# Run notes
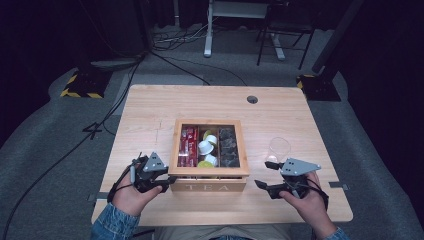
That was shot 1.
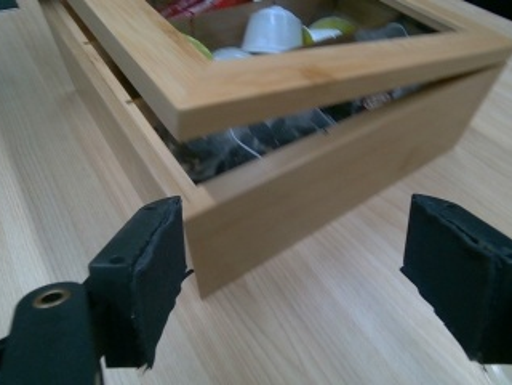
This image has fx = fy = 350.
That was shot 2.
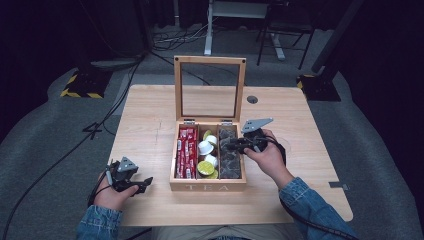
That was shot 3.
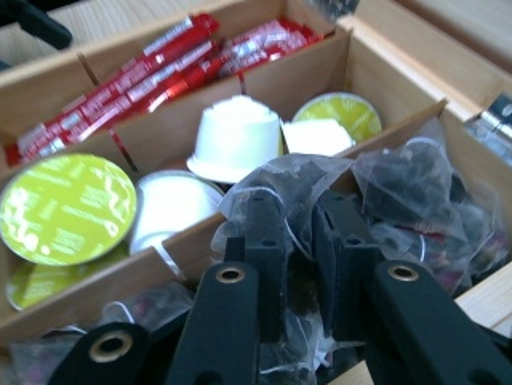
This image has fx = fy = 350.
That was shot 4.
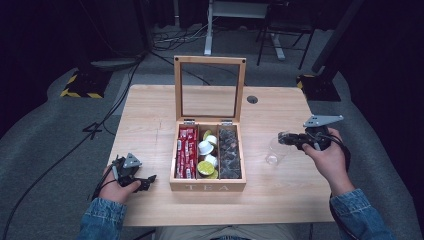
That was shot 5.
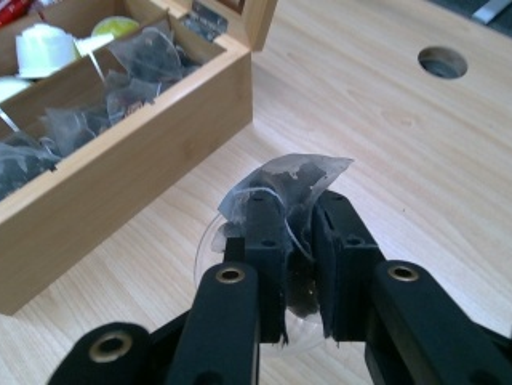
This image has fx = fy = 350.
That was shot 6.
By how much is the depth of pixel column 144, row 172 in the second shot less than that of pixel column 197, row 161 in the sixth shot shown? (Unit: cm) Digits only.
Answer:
12
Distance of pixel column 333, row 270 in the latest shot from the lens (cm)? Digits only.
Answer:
8
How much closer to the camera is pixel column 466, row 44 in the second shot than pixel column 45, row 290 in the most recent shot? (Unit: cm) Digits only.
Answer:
4
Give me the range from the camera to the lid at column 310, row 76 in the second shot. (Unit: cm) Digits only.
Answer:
14
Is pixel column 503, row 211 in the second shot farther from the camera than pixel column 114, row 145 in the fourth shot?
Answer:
Yes.
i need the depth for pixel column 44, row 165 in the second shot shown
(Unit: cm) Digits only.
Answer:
25
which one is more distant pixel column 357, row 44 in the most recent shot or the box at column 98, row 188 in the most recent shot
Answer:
pixel column 357, row 44 in the most recent shot
